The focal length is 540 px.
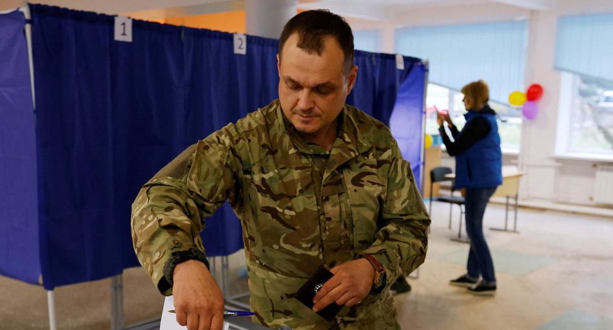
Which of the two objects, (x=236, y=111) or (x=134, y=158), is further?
(x=236, y=111)

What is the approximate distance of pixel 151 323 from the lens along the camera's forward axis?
3.46 ft

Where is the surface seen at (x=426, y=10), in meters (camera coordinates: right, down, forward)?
(1.95, -2.51, 8.72)

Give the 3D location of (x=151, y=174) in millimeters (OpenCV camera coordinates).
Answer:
(-824, 53, 2849)

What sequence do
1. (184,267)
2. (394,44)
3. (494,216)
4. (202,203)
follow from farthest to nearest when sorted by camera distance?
(394,44), (494,216), (202,203), (184,267)

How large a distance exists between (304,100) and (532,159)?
24.9 feet

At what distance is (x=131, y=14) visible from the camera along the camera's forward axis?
256 inches

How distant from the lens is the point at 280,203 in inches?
43.5

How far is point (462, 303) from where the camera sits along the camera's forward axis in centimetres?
390

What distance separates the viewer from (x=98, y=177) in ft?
8.46

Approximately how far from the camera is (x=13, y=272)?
2543 mm

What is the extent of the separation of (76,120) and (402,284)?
8.86ft

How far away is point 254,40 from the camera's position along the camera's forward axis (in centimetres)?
334

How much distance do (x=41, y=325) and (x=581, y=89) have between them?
743 cm

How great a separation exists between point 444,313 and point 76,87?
2.75m

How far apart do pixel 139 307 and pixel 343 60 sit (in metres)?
3.14

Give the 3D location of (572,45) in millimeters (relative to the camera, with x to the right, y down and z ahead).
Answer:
(3643, -1640, 7344)

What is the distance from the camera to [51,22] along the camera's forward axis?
7.66ft

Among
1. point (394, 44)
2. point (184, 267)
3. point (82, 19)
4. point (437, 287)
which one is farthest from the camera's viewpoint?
point (394, 44)

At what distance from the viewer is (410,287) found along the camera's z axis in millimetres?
4261

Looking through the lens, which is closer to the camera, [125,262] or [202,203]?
[202,203]

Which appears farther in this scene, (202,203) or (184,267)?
(202,203)

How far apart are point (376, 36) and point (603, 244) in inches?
206
